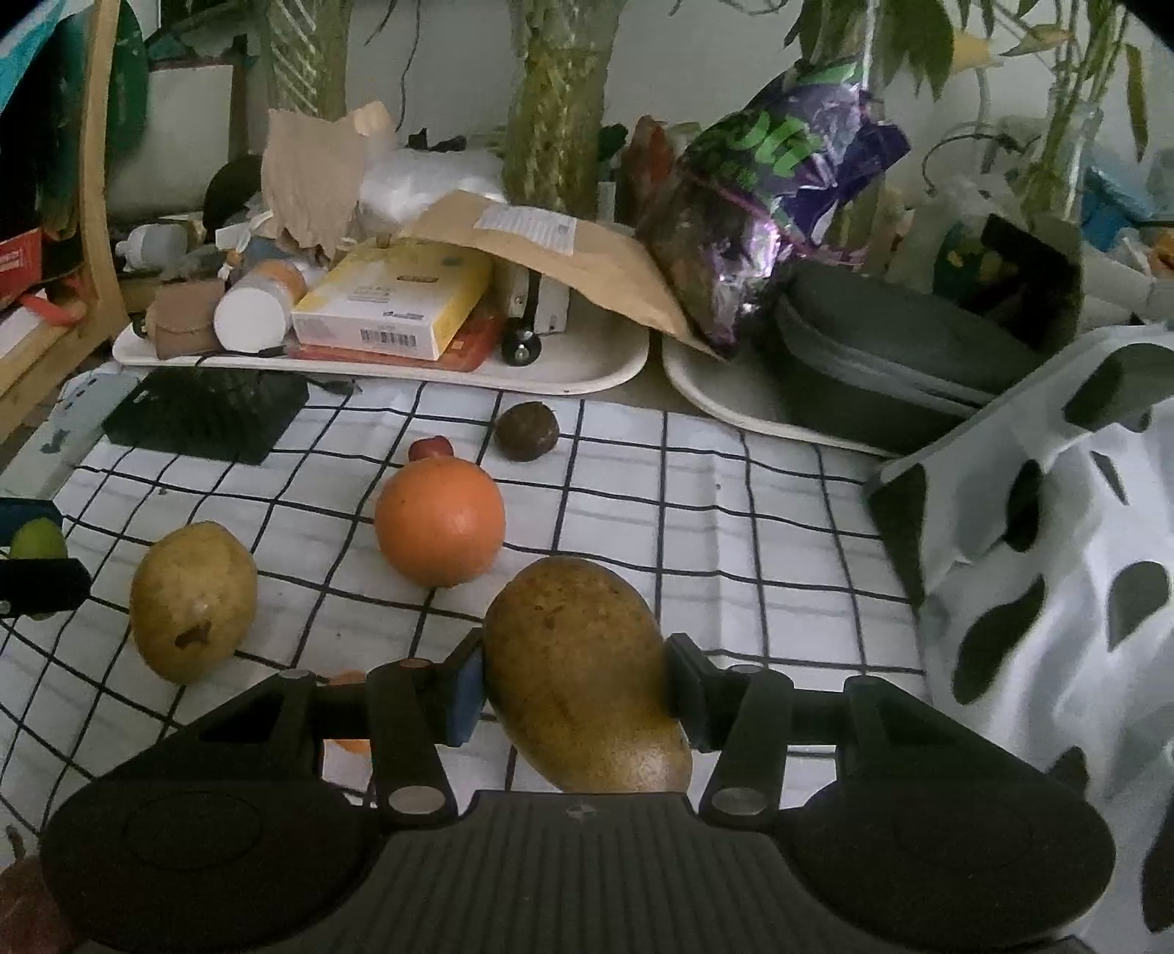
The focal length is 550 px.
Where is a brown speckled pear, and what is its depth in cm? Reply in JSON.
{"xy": [580, 675], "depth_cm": 11.2}
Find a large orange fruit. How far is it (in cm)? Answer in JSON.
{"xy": [441, 521], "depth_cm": 19.4}
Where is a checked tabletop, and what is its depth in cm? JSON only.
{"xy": [734, 528], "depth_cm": 25.5}
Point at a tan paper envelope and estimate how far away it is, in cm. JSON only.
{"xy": [558, 257], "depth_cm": 27.7}
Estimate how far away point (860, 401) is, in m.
0.26
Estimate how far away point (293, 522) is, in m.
0.24
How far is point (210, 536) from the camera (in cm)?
17.2
